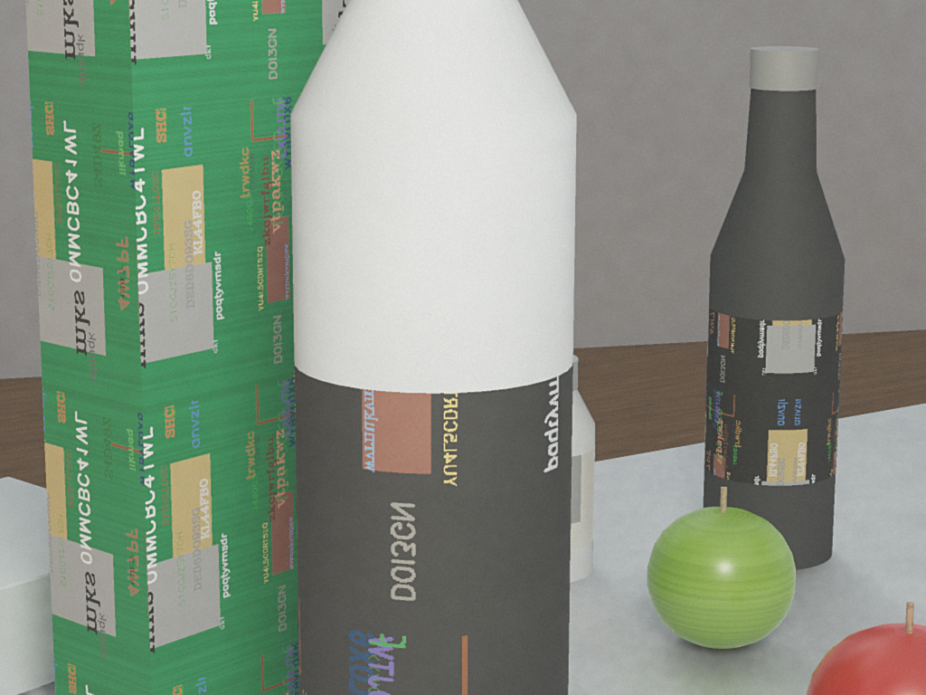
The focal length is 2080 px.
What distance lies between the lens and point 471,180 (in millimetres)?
603

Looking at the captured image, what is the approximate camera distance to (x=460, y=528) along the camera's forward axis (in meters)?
0.62

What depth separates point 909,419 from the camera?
3.950 feet

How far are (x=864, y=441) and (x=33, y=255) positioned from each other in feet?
10.23

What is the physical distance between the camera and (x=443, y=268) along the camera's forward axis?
1.992 feet

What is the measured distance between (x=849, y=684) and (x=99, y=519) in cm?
25.9

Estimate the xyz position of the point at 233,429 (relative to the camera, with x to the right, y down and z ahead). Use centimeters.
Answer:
(-8.0, 2.8, 72.5)

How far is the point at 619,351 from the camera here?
4.37m

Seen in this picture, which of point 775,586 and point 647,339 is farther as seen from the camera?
point 647,339

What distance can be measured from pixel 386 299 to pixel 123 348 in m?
0.12

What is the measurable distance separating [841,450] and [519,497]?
21.32 inches

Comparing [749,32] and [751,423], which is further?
[749,32]

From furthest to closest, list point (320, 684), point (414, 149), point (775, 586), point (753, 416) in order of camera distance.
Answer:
point (753, 416), point (775, 586), point (320, 684), point (414, 149)

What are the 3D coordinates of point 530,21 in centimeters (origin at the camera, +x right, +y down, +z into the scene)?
(13.7, -66.1, 422.5)

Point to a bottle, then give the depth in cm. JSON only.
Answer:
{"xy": [777, 319], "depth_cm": 91.3}

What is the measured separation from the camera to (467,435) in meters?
0.62

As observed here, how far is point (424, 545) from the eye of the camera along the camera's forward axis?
2.052 ft

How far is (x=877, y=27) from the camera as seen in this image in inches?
173.73
